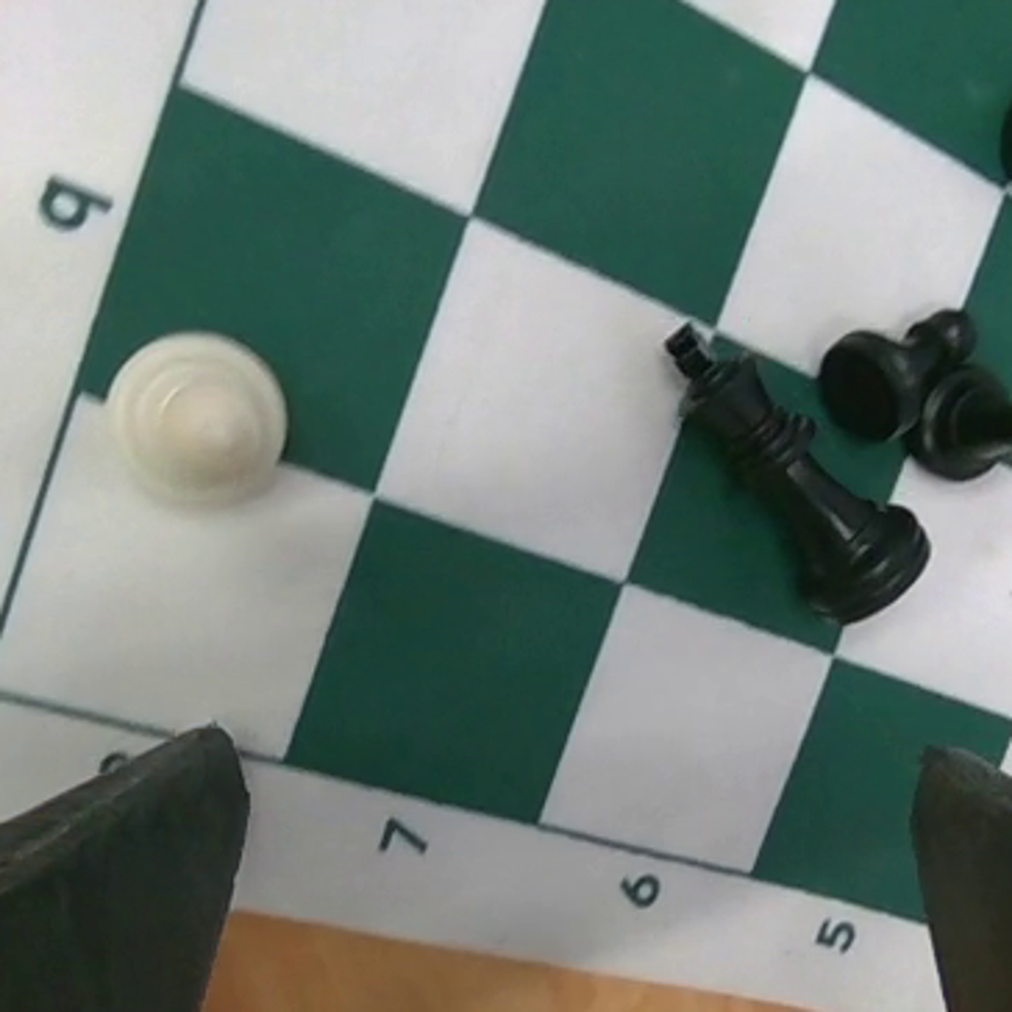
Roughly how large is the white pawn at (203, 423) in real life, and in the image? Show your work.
Real size ~ 2.0 cm
Opposite edges: (162, 341), (239, 495)
Size in pixels = sqrt((239 - 162)**2 + (495 - 341)**2) = 172 px
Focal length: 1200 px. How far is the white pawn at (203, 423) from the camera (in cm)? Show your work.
Depth = focal length * real size / size in pixels = 1200 * 2.0 / 172 = 14.0 cm
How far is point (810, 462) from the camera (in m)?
0.165
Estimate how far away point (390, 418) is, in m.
0.151
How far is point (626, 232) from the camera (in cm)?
15.7
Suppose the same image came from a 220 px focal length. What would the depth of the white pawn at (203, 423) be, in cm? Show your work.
Depth = focal length * real size / size in pixels = 220 * 2.0 / 172 = 2.6 cm
